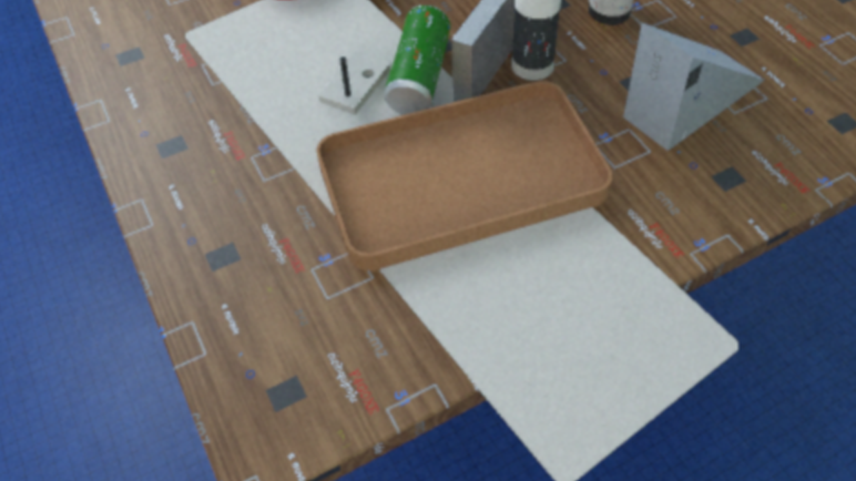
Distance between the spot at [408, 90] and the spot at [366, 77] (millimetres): 93
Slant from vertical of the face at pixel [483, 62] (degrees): 0
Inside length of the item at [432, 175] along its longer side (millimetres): 267
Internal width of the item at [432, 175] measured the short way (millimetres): 157
